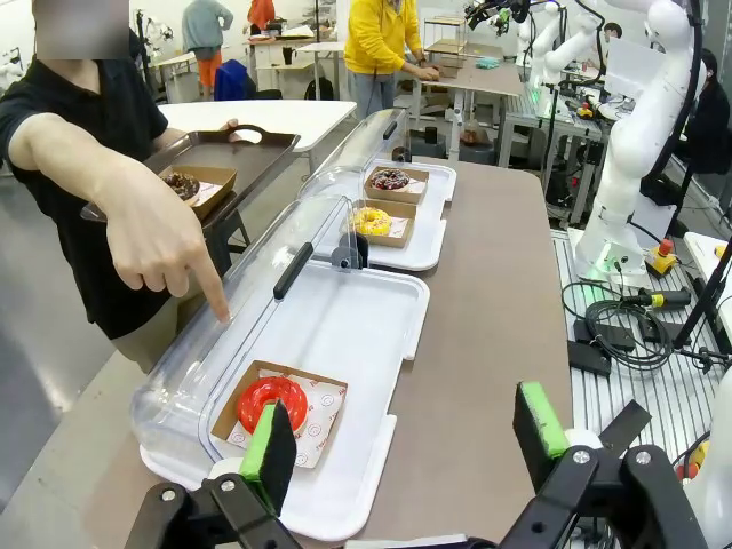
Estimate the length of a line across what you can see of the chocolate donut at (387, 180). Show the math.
Physical size ≈ 8.8 cm
Opposite edges: (372, 179), (408, 179)
Apparent size = 408 - 372 = 36 px
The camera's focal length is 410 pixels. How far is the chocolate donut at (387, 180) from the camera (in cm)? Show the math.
Distance from the camera = focal length × physical size / apparent size = 410 × 8.8 / 36 = 100.2 cm
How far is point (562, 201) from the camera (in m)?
2.460
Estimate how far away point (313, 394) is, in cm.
55.2
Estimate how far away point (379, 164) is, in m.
1.063
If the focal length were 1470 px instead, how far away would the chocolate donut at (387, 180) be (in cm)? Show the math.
Distance from the camera = focal length × physical size / apparent size = 1470 × 8.8 / 36 = 359.3 cm
